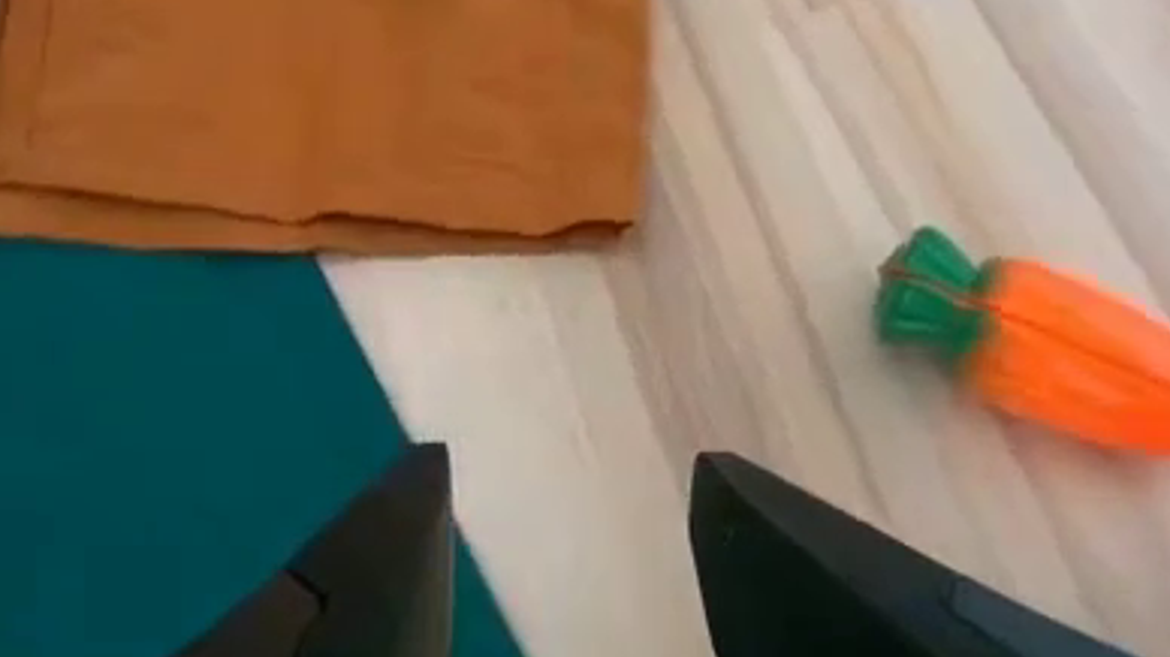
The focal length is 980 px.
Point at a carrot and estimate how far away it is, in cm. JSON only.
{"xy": [1075, 348], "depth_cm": 23.9}
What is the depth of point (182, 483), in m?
0.29
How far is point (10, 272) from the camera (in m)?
0.32
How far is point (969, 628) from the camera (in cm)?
6.7
